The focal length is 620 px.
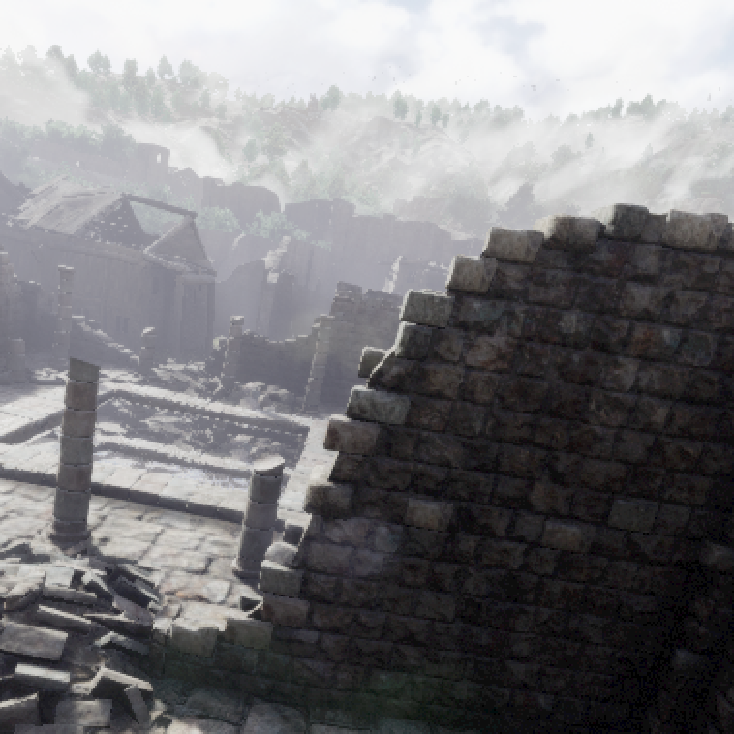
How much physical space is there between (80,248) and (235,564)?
29.0 meters

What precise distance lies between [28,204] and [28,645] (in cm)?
3590

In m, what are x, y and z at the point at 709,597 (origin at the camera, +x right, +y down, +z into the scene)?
(4.14, 2.84, 7.56)

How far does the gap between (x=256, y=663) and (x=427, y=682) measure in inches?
90.7

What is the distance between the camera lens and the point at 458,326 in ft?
24.1

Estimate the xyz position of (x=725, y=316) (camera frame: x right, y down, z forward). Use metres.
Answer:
(3.98, -0.52, 7.29)

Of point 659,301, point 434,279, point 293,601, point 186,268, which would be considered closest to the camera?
point 659,301

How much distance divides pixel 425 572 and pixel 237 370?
20.5 m

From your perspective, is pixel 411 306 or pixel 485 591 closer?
pixel 411 306

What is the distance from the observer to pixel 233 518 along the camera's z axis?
13.1 meters

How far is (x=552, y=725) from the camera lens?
26.7 feet

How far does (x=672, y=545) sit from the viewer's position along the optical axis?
7.74m

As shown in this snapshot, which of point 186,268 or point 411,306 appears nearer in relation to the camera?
point 411,306

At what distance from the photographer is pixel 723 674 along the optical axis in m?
7.41

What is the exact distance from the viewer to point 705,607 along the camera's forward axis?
758 centimetres

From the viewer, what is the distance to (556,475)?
7611mm

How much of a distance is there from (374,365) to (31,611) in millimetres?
5583

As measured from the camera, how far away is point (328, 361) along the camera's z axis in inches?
1072

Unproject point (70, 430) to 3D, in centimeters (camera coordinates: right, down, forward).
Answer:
(-520, 114, 1047)

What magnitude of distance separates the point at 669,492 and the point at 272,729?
5.73 m

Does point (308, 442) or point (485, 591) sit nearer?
point (485, 591)

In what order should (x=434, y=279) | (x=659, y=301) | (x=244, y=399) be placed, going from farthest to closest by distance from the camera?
(x=434, y=279)
(x=244, y=399)
(x=659, y=301)

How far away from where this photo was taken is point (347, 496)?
7.52 metres
